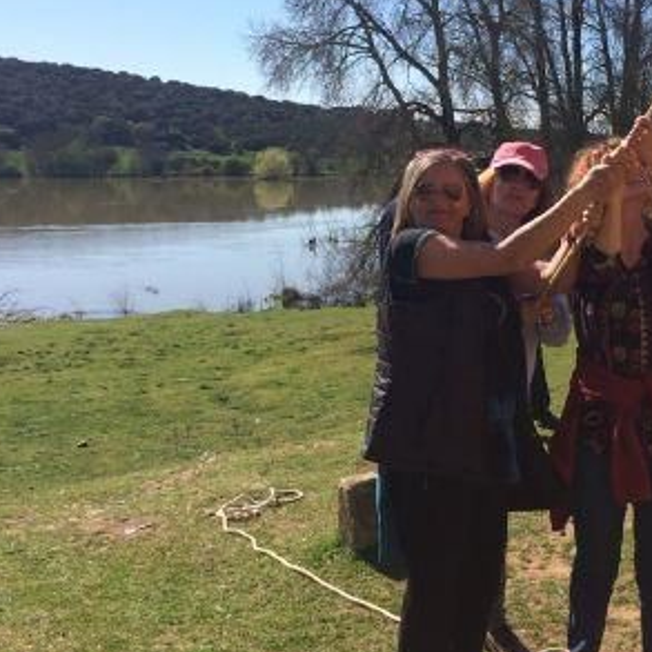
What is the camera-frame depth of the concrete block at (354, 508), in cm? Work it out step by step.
Edges: (356, 474), (358, 554)
Real size parallel to the image plane ≈ 38.6 cm
Size in pixels = √((358 - 356)² + (554 - 474)²) = 80 px
Focal length ≈ 1090 px
Depth = focal length · real size / size in pixels = 1090 · 38.6 / 80 = 525.9 cm
